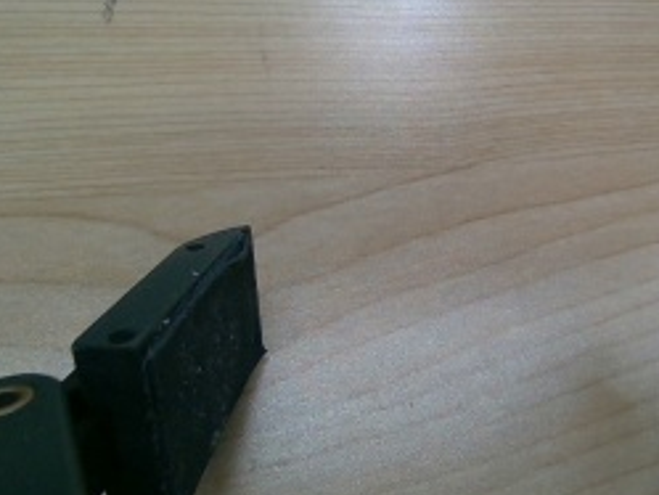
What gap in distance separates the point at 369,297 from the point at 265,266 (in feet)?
0.069

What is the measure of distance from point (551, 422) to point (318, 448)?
0.042m

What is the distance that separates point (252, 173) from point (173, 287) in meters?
0.054

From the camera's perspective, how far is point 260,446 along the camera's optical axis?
0.098 meters

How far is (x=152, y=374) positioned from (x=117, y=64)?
9.8cm

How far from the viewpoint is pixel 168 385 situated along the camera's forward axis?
0.068m

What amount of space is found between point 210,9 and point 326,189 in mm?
62

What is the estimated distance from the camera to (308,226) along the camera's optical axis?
0.119 metres

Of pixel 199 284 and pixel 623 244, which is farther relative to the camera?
pixel 623 244

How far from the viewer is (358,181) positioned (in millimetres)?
125

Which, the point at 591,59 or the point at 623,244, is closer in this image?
the point at 623,244

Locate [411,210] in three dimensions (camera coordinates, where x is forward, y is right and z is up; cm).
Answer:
(12.2, 1.8, 0.8)

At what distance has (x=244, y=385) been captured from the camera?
101 mm

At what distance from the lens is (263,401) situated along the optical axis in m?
0.102

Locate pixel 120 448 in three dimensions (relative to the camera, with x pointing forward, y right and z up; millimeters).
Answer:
(68, -23, -22)

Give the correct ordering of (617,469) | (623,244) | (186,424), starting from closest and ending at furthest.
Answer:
(186,424) < (617,469) < (623,244)

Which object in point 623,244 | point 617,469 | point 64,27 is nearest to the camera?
point 617,469

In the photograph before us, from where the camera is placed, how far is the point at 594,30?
0.501 feet

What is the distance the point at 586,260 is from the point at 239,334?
0.244ft

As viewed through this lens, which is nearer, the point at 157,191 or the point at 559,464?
the point at 559,464

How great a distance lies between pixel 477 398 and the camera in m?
0.101

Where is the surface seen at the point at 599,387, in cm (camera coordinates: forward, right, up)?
(10.2, 5.1, -2.7)

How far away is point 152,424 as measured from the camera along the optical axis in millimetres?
66
